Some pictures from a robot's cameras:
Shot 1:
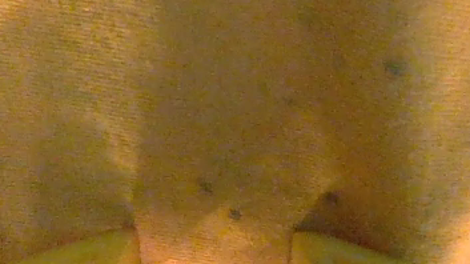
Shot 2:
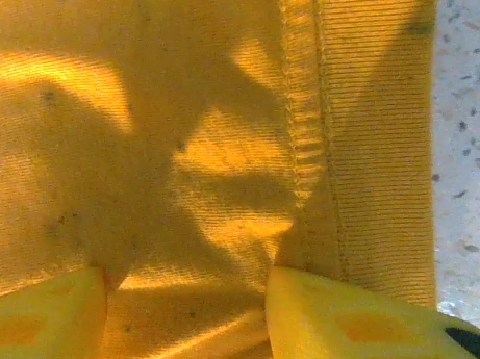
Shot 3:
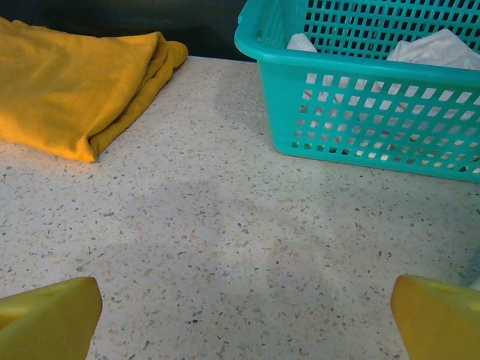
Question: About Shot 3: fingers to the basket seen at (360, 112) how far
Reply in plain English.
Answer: The basket seen at (360, 112) sits 0.164 metres from the gripper's fingertips.

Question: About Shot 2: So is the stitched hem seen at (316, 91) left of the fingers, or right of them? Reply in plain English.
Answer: The lateral correction needed for the stitched hem seen at (316, 91) is to the right.

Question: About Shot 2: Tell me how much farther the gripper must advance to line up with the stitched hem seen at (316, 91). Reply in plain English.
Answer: The gripper's remaining advance to be level with the stitched hem seen at (316, 91) is 0.009 metres.

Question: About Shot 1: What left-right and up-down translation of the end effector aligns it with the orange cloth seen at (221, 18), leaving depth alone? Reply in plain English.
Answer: The horizontal and vertical correction to target the orange cloth seen at (221, 18) is 0.001 metres right and 0.043 metres up.

